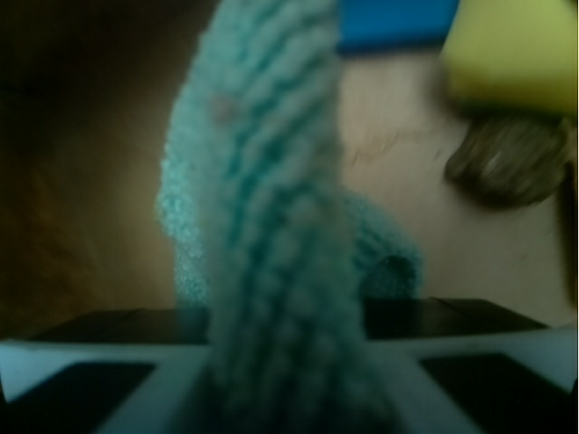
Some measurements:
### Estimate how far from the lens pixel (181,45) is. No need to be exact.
12 cm.

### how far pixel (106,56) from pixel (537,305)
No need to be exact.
20 cm.

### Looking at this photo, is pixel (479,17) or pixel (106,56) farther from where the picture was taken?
Pixel (106,56).

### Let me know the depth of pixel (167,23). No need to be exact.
11 cm.

